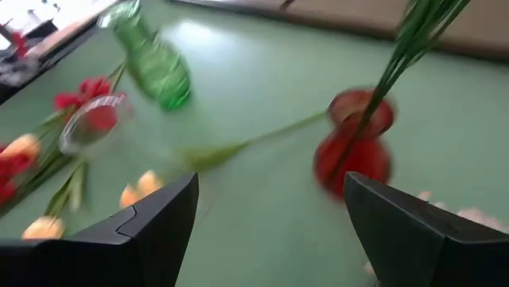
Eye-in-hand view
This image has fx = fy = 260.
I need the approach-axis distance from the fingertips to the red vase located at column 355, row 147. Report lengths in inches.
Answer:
3.2
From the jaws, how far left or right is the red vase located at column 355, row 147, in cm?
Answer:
right by 6.4
